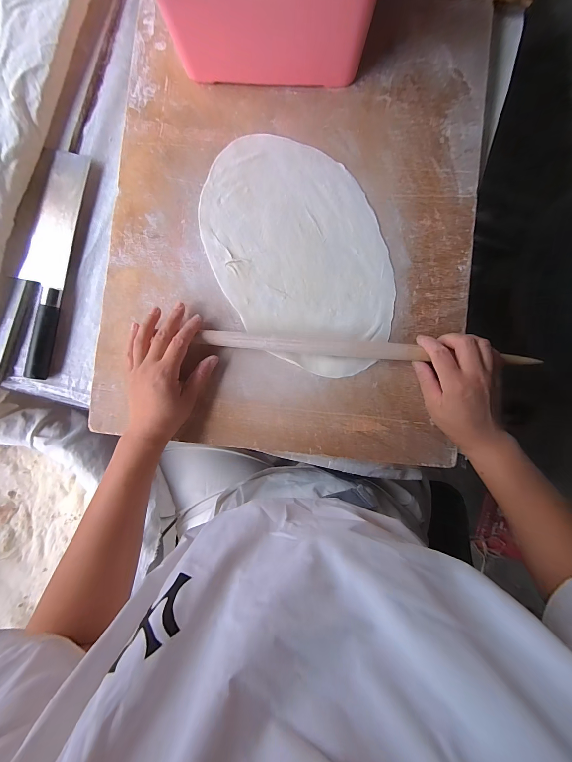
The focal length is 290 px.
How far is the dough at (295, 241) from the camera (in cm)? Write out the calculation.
Edge pixels: (237, 139), (355, 375)
Real size ≈ 33.7 cm
Size in the image = √((355 - 237)² + (375 - 139)²) = 264 px
Depth = focal length · real size / size in the image = 290 · 33.7 / 264 = 37.0 cm
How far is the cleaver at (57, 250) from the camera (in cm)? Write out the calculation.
Edge pixels: (69, 152), (24, 376)
Real size ≈ 30.0 cm
Size in the image = √((69 - 24)² + (376 - 152)²) = 228 px
Depth = focal length · real size / size in the image = 290 · 30.0 / 228 = 38.2 cm
